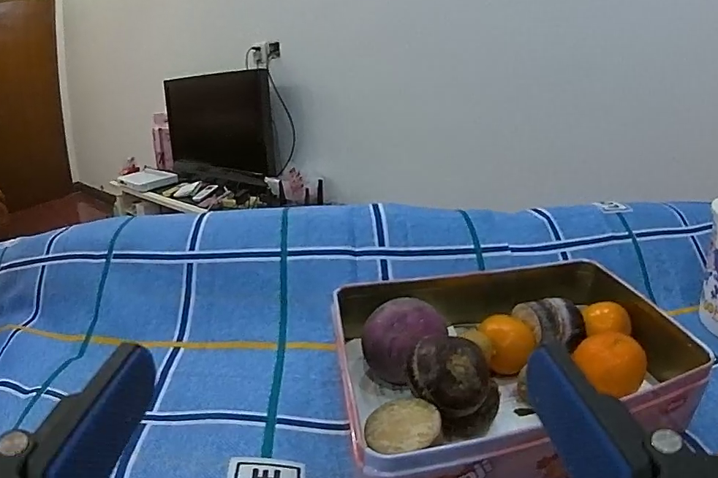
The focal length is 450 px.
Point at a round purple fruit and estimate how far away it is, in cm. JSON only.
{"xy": [401, 330], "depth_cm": 24.5}
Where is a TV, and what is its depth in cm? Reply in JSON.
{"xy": [221, 123], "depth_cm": 191.3}
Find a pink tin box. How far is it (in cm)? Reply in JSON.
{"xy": [527, 473], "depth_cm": 16.5}
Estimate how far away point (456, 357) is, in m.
0.204
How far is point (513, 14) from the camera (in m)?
1.144
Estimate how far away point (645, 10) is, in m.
0.887
